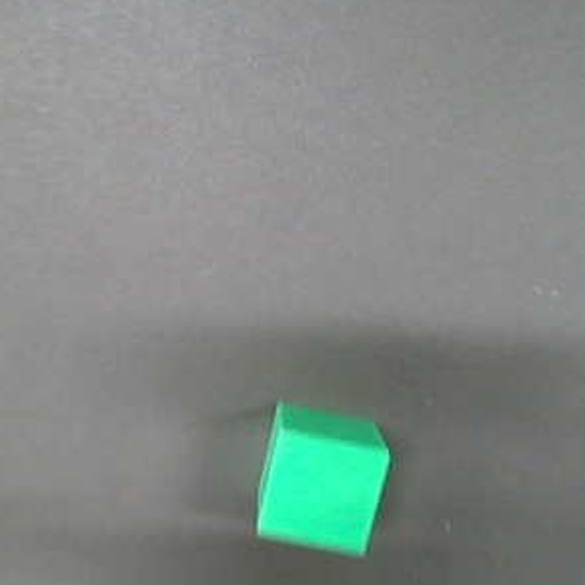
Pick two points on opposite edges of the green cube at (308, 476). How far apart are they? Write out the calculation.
Actual size ≈ 3.7 cm
Edge pixels: (263, 467), (379, 492)
Apparent size = sqrt((379 - 263)^2 + (492 - 467)^2) = 119 px
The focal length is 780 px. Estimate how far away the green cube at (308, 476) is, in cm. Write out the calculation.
Depth = focal length * actual size / apparent size = 780 * 3.7 / 119 = 24.3 cm
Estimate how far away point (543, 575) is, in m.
0.287
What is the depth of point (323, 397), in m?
0.272
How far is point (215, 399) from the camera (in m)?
0.272
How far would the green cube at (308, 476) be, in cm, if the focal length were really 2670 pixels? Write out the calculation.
Depth = focal length * actual size / apparent size = 2670 * 3.7 / 119 = 83.0 cm
